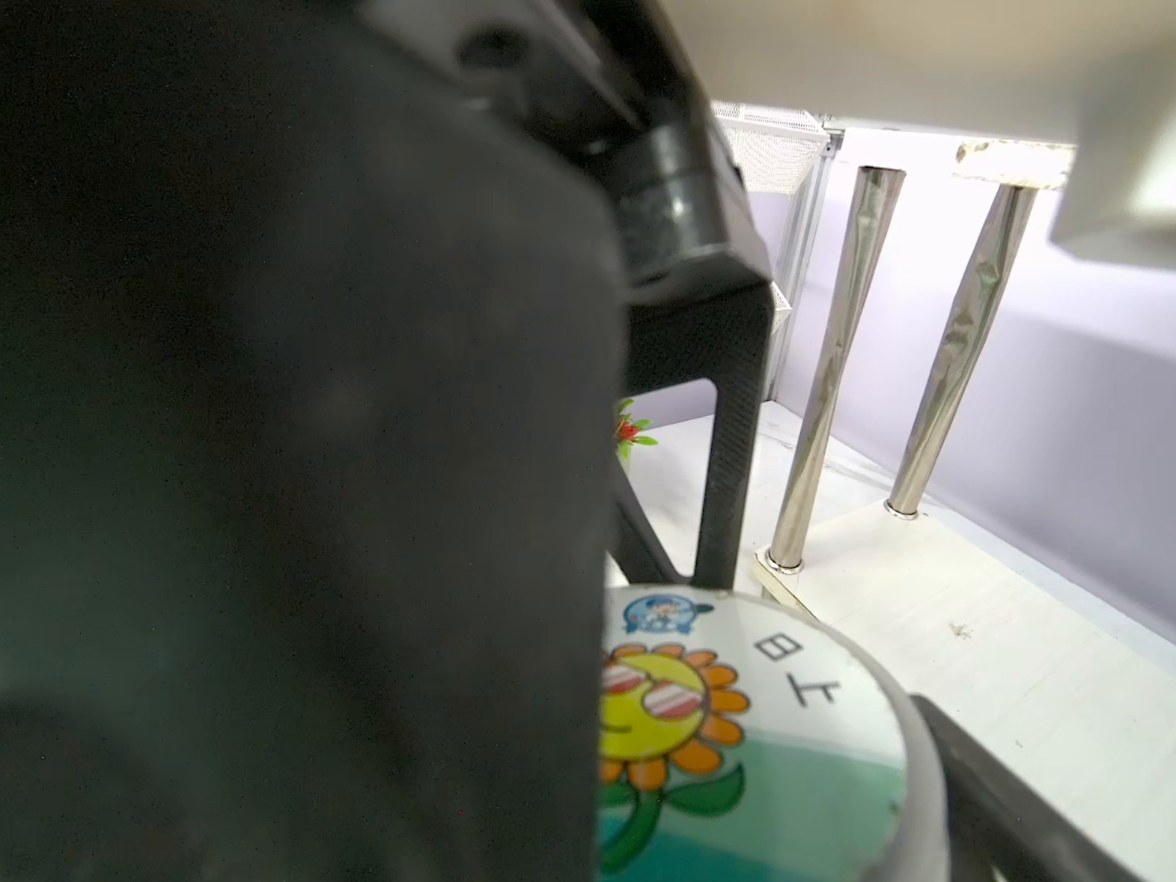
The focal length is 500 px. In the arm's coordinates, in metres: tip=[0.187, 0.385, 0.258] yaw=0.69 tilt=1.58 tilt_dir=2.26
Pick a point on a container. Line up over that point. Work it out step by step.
Container: pixel (745, 738)
Spot straight below the gripper: (657, 725)
Error right in the picture ~ 0.010 m
Error up in the picture ~ -0.016 m
Picture right, in the arm's axes = (cos(yaw), sin(yaw)) = (cos(0.69), sin(0.69)) = (0.771, 0.637)
Picture up, in the arm's axes = (-sin(yaw), cos(yaw)) = (-0.637, 0.771)
Move = error right * picture right + error up * picture up = 0.010 * (0.771, 0.637) + (-0.016) * (-0.637, 0.771) = (0.018, -0.006) m
New position = tip + move = (0.187, 0.385) + (0.018, -0.006) = (0.205, 0.379) m
Length of the move = sqrt(0.018**2 + (-0.006)**2) = 0.019 m
Lined up already (within 0.02 m)? 0.019 < 0.02, so yes
